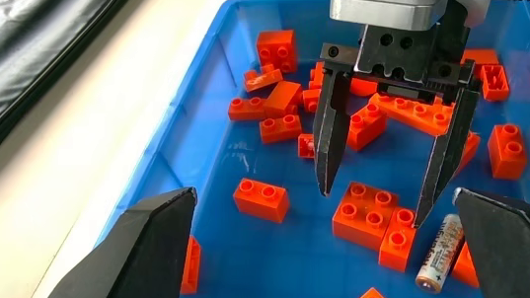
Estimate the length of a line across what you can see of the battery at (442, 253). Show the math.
Actual span ≈ 1.3 cm
Endpoints: (430, 247), (454, 259)
Span in the image = sqrt((454 - 430)^2 + (259 - 247)^2) = 27 px
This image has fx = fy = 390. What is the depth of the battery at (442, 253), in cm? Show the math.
Depth = focal length * actual span / span in the image = 390 * 1.3 / 27 = 18.8 cm
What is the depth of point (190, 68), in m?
0.25
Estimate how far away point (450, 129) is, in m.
0.18
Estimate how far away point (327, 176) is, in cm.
22.5
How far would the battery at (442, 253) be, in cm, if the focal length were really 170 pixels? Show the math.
Depth = focal length * actual span / span in the image = 170 * 1.3 / 27 = 8.2 cm
